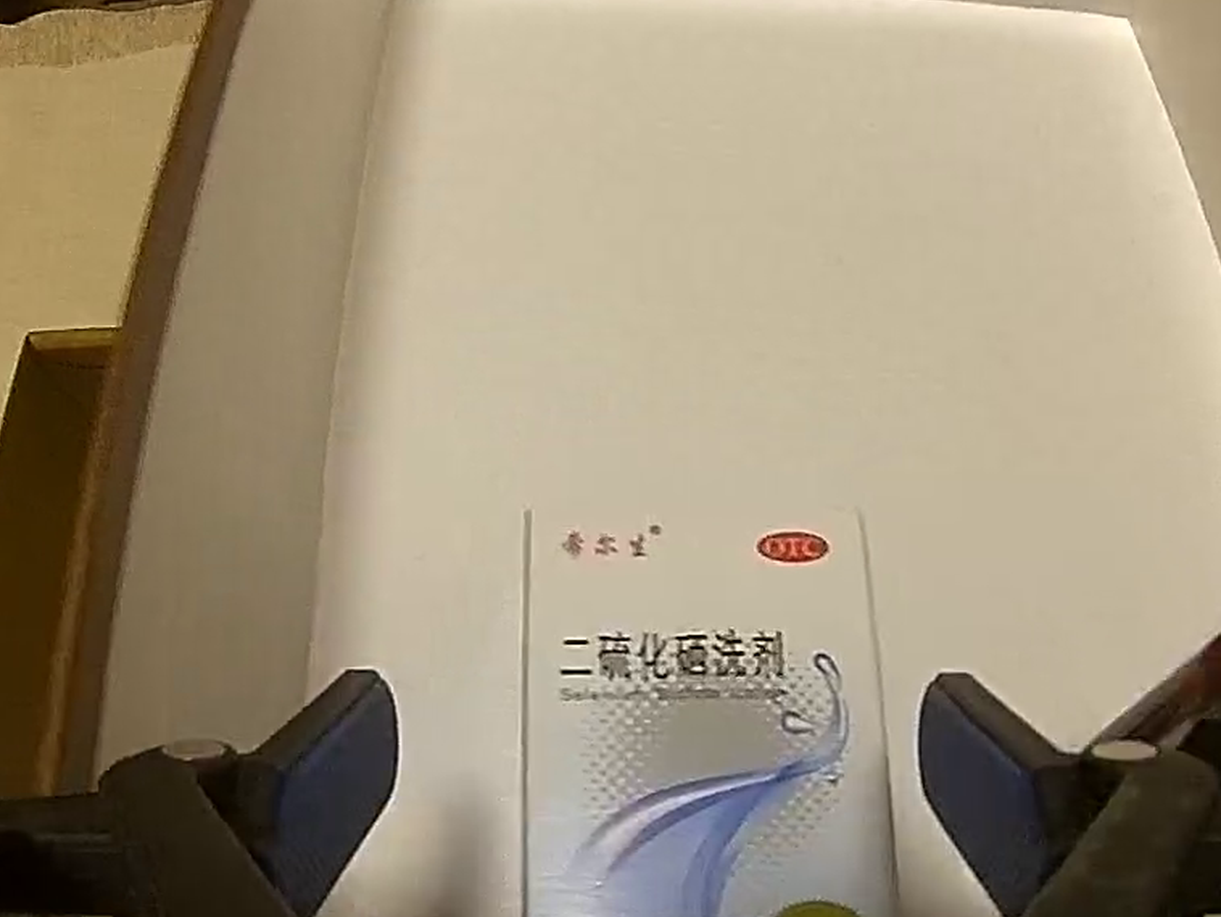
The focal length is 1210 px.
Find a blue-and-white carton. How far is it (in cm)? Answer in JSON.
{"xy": [711, 822], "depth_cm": 19.3}
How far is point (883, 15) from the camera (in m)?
0.352
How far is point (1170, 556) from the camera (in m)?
0.269
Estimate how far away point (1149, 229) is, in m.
0.319
